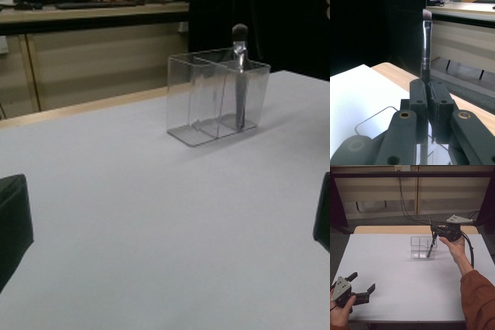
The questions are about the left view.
[request] Before I pick it up, is the organizer near (202, 103) wider than 20 centimeters? Return a boolean.
[reply] False
[request] What's the depth of the organizer near (202, 103) in this frame (centimeters)? Reply in plain English.
[reply] I'd estimate 34.8 centimeters.
